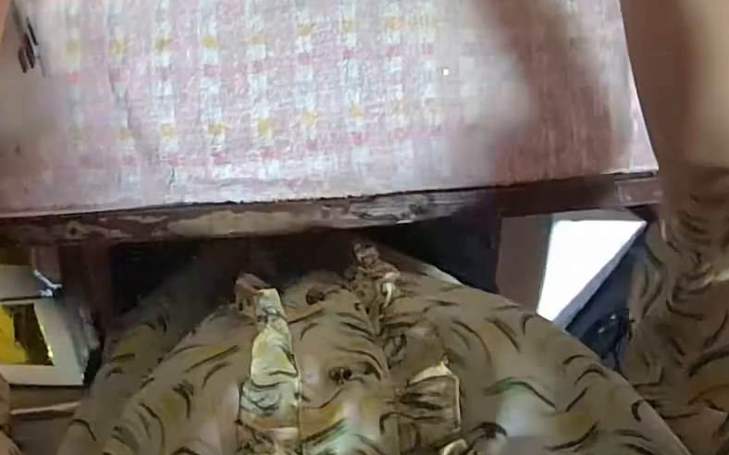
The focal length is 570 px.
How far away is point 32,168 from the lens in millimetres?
311

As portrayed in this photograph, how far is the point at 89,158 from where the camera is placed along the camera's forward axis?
0.321 m

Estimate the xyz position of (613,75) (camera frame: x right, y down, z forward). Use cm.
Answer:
(19.9, -11.1, 40.1)

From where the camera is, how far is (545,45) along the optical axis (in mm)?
384

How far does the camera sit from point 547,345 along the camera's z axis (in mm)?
270

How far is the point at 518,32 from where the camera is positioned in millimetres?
378

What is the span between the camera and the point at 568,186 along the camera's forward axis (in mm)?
408

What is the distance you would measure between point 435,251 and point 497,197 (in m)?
0.110

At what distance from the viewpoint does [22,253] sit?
2.514 ft

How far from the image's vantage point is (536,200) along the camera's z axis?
406 mm

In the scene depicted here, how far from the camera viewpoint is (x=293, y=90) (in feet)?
1.142

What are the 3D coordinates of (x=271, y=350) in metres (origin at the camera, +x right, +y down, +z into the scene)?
(-0.041, 0.056, 0.253)

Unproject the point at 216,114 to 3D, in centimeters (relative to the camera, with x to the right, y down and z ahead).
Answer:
(-9.0, -7.0, 33.9)
